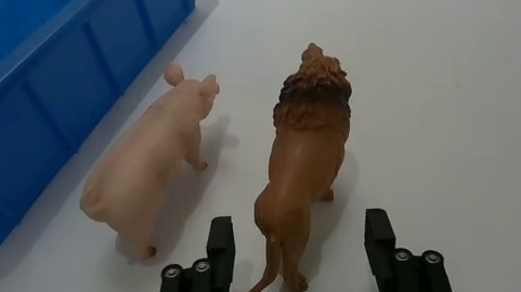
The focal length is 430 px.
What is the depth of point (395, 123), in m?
0.25
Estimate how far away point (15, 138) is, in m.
0.20
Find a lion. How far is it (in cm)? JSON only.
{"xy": [307, 146], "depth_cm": 16.8}
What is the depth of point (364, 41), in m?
0.30
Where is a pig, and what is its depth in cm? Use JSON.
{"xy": [153, 157], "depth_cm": 18.1}
